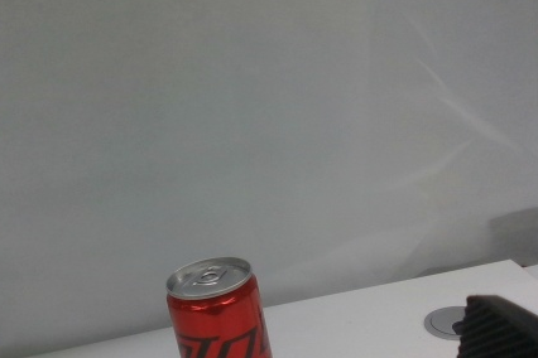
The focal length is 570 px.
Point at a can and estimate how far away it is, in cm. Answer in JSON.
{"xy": [214, 296], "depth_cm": 30.1}
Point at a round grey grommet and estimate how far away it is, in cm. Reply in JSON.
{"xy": [445, 320], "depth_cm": 50.4}
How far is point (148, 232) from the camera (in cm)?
59.3
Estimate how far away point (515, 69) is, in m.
0.59
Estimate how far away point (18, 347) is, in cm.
62.1
